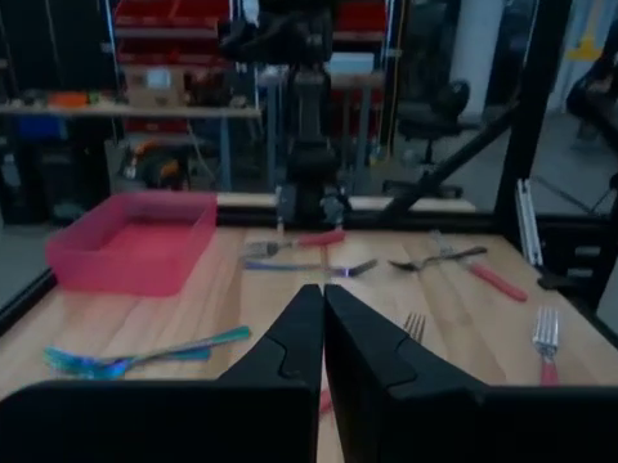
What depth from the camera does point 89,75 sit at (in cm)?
373.9

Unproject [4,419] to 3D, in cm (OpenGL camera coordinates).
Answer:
(-2.6, -1.6, -3.3)

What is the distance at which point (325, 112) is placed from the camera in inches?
28.91

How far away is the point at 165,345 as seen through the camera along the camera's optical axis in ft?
1.548

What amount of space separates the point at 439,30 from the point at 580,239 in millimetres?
4663

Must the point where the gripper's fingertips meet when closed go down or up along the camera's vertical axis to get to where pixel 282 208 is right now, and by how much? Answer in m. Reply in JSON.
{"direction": "up", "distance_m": 0.062}

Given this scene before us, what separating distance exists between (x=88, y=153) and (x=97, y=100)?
0.398 metres

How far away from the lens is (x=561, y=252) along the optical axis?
30.77 inches

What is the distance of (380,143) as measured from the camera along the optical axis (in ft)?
12.754

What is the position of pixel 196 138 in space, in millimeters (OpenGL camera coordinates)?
(-935, 773, -3417)

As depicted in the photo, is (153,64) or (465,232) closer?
(465,232)

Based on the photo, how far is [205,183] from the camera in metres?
3.224

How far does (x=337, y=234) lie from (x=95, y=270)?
1.282 ft

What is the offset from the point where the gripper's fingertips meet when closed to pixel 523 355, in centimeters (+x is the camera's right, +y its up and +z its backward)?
(23.8, -12.1, -37.0)

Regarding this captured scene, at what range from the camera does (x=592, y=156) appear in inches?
183.40

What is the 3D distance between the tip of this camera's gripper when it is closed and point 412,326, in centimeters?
42.9

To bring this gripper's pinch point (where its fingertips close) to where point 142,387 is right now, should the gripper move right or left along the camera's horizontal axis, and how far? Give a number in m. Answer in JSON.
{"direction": "left", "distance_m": 0.020}

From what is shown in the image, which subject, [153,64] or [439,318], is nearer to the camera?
[439,318]

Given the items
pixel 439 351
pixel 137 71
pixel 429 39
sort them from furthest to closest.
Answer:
pixel 429 39 > pixel 137 71 > pixel 439 351

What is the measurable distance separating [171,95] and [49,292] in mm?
2334

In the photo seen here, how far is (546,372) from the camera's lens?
449mm

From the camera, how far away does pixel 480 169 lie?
3452mm

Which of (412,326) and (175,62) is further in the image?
(175,62)

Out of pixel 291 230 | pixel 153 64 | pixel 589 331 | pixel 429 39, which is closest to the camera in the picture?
pixel 589 331

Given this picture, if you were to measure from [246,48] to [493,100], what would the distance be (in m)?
5.521

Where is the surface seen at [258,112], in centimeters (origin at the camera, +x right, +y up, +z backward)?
(-32.5, 75.6, -264.1)

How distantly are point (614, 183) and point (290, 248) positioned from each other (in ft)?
2.012
